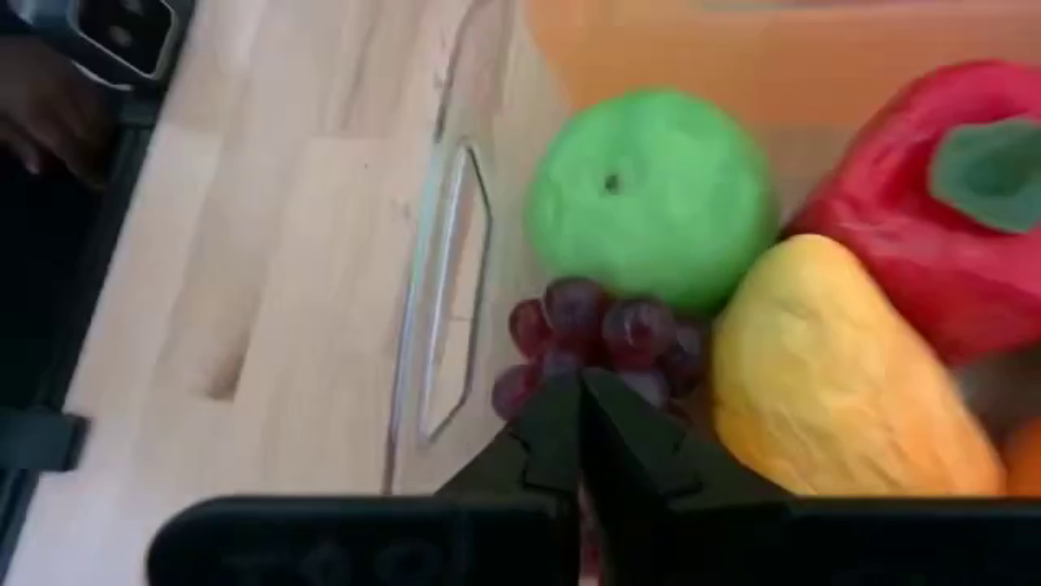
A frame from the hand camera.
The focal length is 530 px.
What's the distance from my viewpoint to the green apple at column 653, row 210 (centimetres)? 14.2
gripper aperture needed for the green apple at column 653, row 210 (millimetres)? 69
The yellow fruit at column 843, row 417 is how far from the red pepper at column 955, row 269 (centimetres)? 4.4
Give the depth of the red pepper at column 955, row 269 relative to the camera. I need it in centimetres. 12.5
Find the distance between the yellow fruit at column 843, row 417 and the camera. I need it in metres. 0.126
